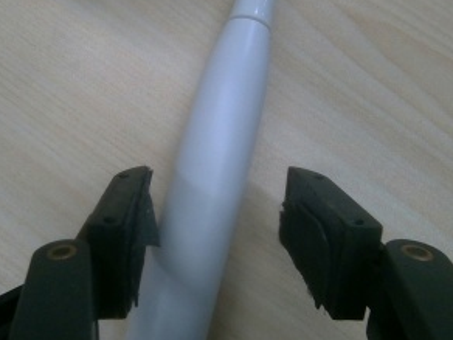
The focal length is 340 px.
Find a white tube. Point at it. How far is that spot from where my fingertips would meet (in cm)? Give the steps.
Where the fingertips would meet: at (212, 188), depth ~ 11.2 cm
White tube: at (185, 266), depth ~ 10.7 cm
Ahead = object depth - fingertip depth = 10.7 - 11.2 = -0.5 cm
Right of the fingertips ~ -0.9 cm
Down from the fingertips ~ 2.4 cm
Total distance = sqrt(ahead**2 + right**2 + down**2) = sqrt((-0.5)**2 + (-0.9)**2 + 2.4**2) = 2.6 cm
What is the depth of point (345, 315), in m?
0.073
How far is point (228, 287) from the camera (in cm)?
12.6
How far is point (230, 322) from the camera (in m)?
0.125
